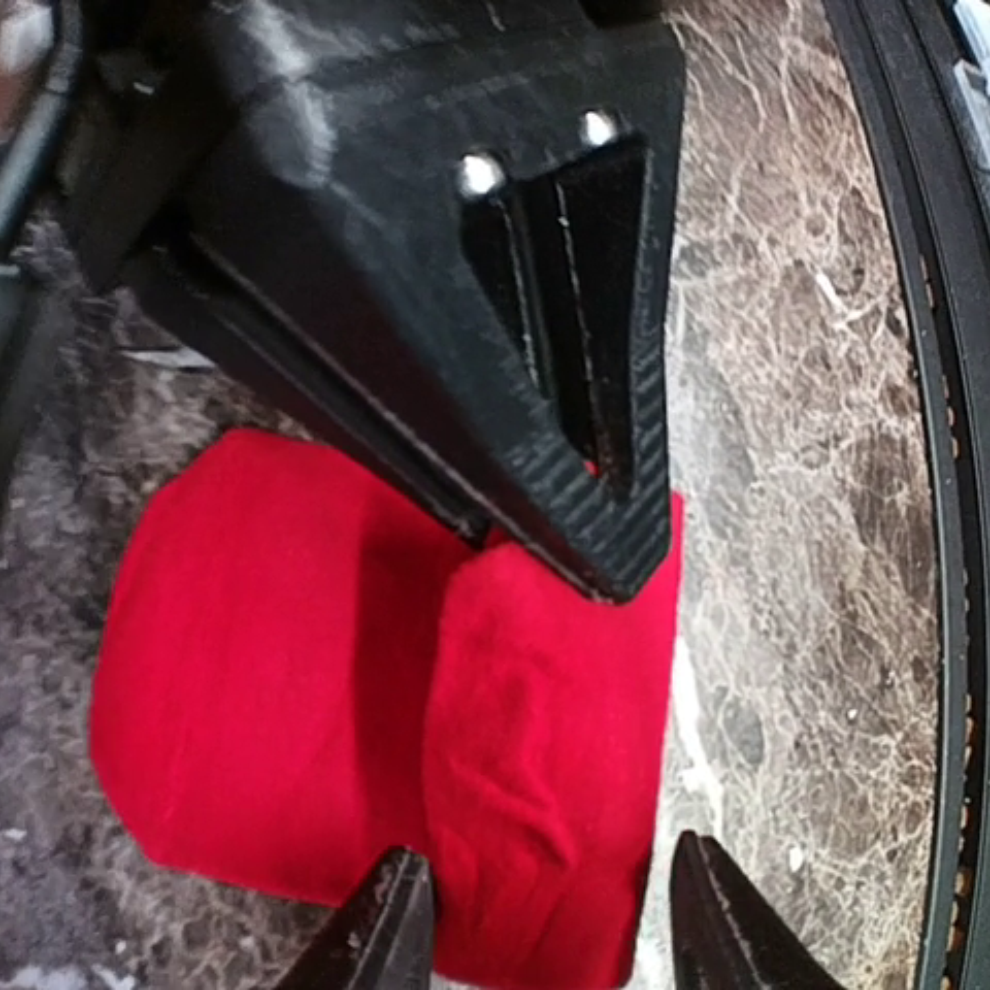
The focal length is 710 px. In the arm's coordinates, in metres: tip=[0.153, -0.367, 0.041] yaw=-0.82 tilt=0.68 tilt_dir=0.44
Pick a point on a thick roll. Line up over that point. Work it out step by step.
Thick roll: pixel (543, 722)
Going straight down, the gripper lands at: (550, 867)
Error right in the image ≈ -0.003 m
Error up in the image ≈ 0.022 m
Image right, in the arm's axes = (cos(yaw), sin(yaw)) = (cos(-0.82), sin(-0.82)) = (0.682, -0.731)
Image up, in the arm's axes = (-sin(yaw), cos(yaw)) = (0.731, 0.682)
Move = error right × image right + error up × image up = -0.003 × (0.682, -0.731) + 0.022 × (0.731, 0.682) = (0.014, 0.017) m
Goal = tip + move = (0.153, -0.367) + (0.014, 0.017) = (0.167, -0.350) m
Distance to move = √(0.014² + 0.017²) = 0.022 m
Lined up before the move (within 0.02 m)? 0.022 ≥ 0.02, so no
